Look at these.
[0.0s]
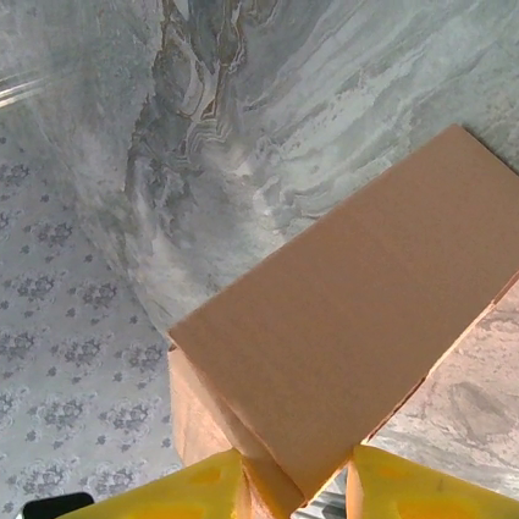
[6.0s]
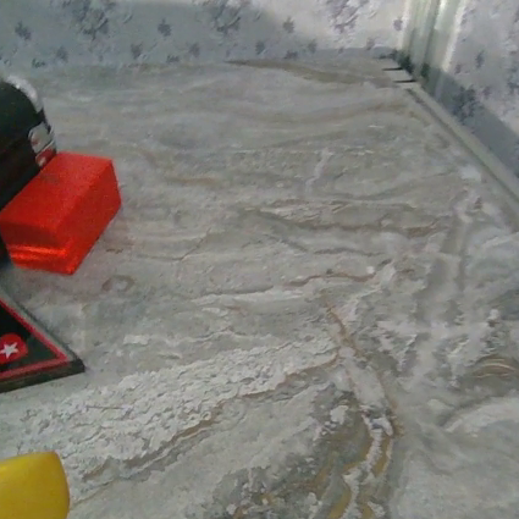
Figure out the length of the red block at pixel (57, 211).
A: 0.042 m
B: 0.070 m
B
